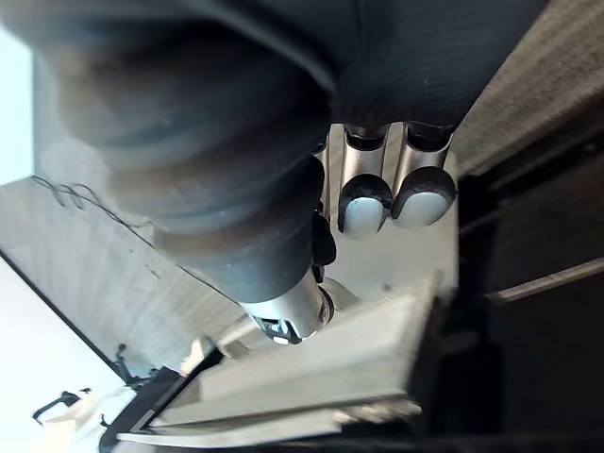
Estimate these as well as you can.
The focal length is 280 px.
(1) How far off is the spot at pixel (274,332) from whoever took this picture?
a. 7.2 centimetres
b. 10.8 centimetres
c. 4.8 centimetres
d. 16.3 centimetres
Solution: b
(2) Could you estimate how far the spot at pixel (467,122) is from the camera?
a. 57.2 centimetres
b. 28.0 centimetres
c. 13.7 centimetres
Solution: a
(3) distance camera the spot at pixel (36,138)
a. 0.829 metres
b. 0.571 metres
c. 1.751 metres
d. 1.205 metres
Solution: d
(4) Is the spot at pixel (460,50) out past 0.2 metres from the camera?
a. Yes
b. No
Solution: b
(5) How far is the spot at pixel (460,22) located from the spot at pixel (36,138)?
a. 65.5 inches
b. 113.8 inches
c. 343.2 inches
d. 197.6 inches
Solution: a
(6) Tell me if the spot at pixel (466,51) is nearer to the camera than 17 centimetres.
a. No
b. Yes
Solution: b
